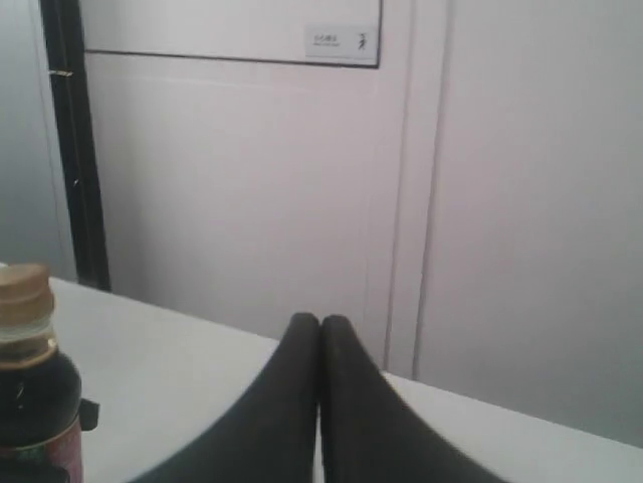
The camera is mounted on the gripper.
- How far is the spot at (16, 219) from me, looking through this camera?
A) 135.9 inches
B) 230.3 inches
C) 47.3 inches
D) 80.2 inches
- C)
- Tell me the distance between the camera and the spot at (574, 30).
A) 11.0 inches
B) 18.9 inches
C) 32.3 inches
D) 6.5 inches
- C)
- Given the spot at (145, 436) and the spot at (605, 225), return the one farther from the camera.
A) the spot at (145, 436)
B) the spot at (605, 225)
- B)
- Report the depth value at the spot at (536, 229).
A) 59.9 inches
B) 13.0 inches
C) 36.0 inches
D) 21.6 inches
- C)
- Say how far the spot at (536, 229) is from the spot at (412, 173).
A) 4.6 inches
B) 9.8 inches
- B)
- Looking at this photo, is the spot at (326, 323) or the spot at (412, 173) farther from where the picture was taken?
A) the spot at (412, 173)
B) the spot at (326, 323)
- A)
